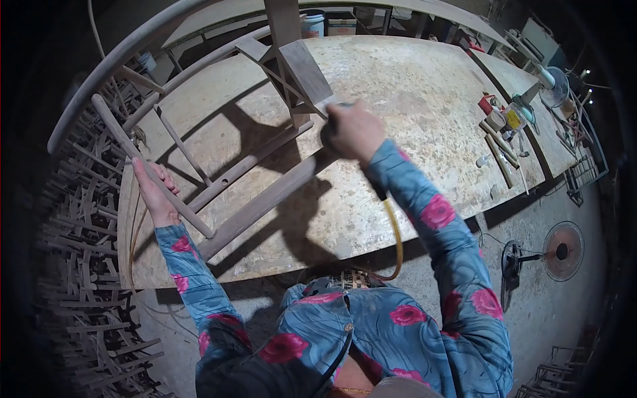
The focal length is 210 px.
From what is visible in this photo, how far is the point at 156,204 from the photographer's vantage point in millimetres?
251

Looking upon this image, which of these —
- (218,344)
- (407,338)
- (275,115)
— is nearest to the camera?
(407,338)

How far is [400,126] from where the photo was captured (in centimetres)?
71.4

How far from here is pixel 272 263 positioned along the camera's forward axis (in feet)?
1.94

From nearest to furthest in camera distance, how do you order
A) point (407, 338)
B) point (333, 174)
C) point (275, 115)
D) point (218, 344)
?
point (407, 338)
point (218, 344)
point (333, 174)
point (275, 115)

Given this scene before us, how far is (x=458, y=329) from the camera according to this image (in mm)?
164

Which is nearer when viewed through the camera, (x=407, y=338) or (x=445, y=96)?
(x=407, y=338)

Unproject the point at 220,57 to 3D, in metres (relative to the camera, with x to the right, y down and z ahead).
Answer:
(-0.322, -0.488, 0.491)

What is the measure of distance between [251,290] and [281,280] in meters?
0.22

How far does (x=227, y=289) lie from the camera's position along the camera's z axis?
4.165 feet

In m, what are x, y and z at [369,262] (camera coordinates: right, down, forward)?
(0.332, 0.367, 1.235)

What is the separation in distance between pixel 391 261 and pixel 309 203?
945mm

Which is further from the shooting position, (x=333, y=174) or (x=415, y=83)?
(x=415, y=83)

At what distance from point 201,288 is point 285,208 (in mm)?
386

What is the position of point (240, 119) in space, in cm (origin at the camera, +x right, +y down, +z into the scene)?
(-30.9, -34.4, 73.4)

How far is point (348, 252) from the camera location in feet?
1.95

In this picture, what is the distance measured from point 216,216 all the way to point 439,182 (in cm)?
79.1

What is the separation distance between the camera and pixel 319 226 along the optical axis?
2.035ft

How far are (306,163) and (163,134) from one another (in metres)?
0.84

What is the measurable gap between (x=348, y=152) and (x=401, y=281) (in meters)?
1.22

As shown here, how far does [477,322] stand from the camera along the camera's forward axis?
151 millimetres

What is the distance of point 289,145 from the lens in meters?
0.71

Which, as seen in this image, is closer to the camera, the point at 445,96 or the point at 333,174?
the point at 333,174
